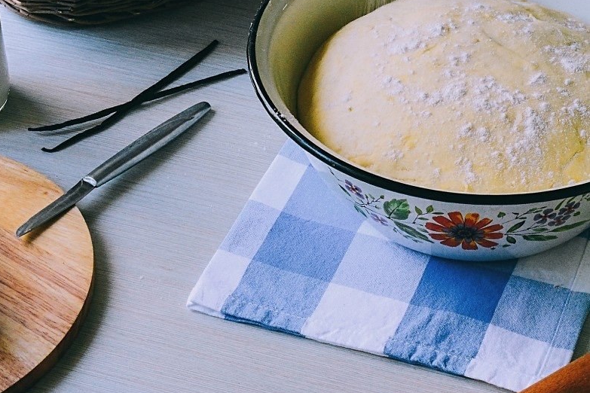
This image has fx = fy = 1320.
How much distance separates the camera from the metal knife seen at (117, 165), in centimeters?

About 83.2 centimeters.

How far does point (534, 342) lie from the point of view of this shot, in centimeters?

Close to 72.7 centimeters.

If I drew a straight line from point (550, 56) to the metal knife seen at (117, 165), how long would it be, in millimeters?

It's about 274 millimeters.

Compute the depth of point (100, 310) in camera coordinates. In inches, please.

30.0 inches or so.

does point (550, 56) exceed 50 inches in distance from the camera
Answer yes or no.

No.

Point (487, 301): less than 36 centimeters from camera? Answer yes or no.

No.

